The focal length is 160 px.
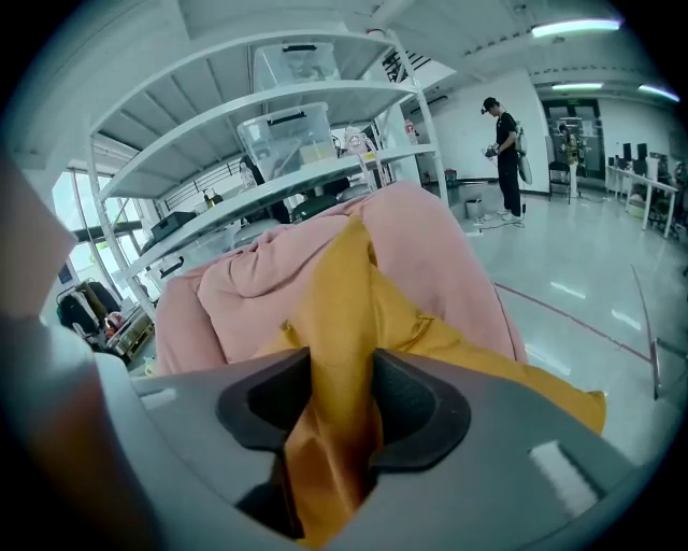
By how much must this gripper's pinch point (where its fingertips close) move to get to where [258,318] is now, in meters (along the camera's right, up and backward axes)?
(-0.150, -0.037, -0.166)

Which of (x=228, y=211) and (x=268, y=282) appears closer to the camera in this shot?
(x=268, y=282)

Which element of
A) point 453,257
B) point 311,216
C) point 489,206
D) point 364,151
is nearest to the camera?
point 453,257

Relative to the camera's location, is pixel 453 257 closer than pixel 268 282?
Yes

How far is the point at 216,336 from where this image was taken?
0.964ft

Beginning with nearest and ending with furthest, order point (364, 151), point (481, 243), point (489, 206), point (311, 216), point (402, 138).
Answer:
1. point (364, 151)
2. point (311, 216)
3. point (402, 138)
4. point (481, 243)
5. point (489, 206)

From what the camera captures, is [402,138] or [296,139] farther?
[402,138]

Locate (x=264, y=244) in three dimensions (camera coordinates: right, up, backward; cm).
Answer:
(-15.8, 4.8, -30.6)

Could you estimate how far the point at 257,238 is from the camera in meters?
0.322

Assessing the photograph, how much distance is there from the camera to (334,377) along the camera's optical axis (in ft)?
0.308

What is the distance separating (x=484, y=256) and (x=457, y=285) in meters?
2.134

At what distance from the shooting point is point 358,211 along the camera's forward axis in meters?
0.288

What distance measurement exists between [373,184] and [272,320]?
31.19 inches

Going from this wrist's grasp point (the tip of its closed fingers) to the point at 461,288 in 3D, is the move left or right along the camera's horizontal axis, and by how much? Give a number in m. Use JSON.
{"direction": "right", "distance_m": 0.154}

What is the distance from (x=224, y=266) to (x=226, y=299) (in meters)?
0.069

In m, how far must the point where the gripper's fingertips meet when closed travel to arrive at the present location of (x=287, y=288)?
0.189

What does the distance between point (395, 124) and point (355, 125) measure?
356 mm

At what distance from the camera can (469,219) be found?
6.840ft

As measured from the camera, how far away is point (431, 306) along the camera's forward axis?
7.51 inches

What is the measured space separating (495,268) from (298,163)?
2275 mm

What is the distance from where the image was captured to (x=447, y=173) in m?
3.214

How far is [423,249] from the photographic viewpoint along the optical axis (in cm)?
21.5

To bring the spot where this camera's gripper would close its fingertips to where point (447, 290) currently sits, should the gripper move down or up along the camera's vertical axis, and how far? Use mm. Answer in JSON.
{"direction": "up", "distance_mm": 26}

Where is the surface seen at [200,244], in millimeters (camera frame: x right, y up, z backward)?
(-691, 116, -631)

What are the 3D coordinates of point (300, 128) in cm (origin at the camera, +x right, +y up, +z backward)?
(-19.6, 63.6, -58.9)

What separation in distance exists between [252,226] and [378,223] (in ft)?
2.828

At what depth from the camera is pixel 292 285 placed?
0.890ft
